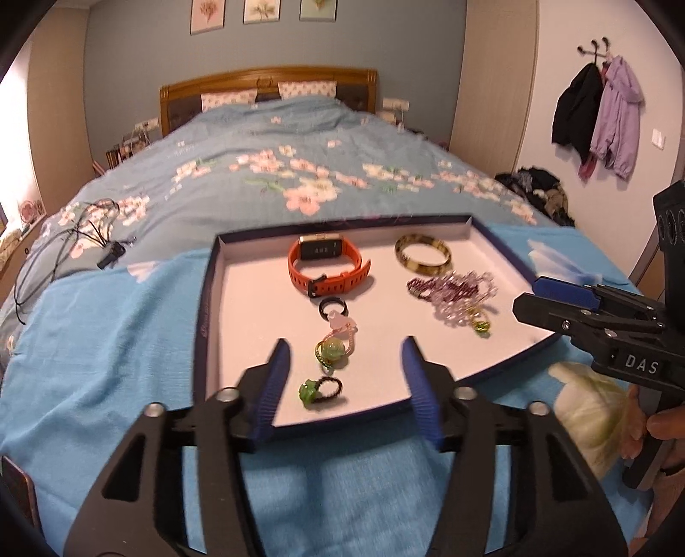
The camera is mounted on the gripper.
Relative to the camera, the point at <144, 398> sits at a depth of 0.128 metres.
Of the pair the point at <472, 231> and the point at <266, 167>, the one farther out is the point at <266, 167>.
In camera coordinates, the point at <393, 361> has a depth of 0.178 metres.
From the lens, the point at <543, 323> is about 0.122 metres away.
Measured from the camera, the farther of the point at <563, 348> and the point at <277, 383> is the point at <563, 348>.
